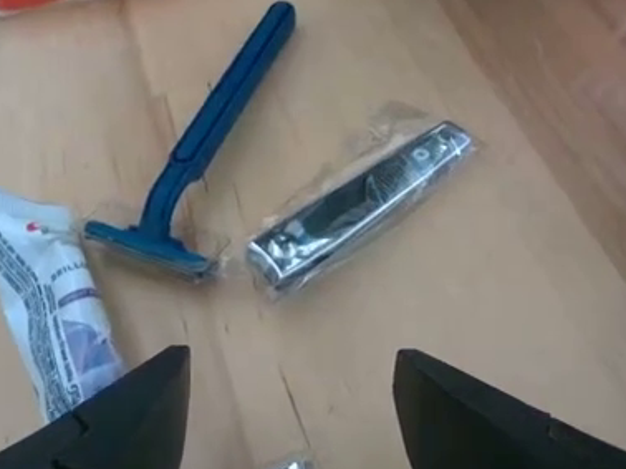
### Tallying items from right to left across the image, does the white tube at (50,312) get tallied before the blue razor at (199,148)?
no

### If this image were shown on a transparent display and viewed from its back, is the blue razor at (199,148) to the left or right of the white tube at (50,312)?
left

